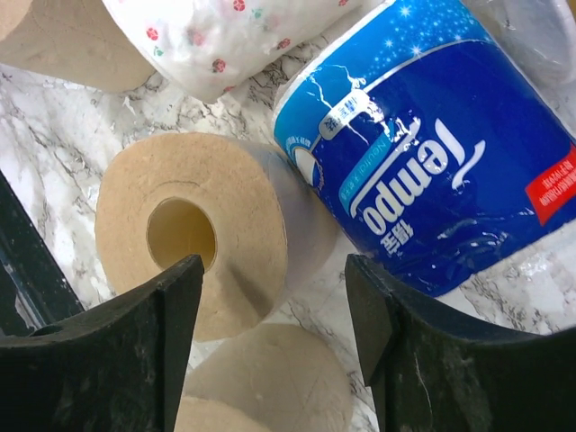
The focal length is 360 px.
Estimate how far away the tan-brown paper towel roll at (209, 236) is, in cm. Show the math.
Actual size ~ 10.5 cm
Edges: (135, 143), (271, 313)
Size in the image = sqrt((271 - 135)**2 + (313 - 143)**2) = 218 px
Distance = focal length * actual size / size in the image = 360 * 10.5 / 218 = 17.3 cm
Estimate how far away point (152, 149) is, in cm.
17.1
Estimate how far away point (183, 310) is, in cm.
12.1
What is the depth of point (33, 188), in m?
0.356
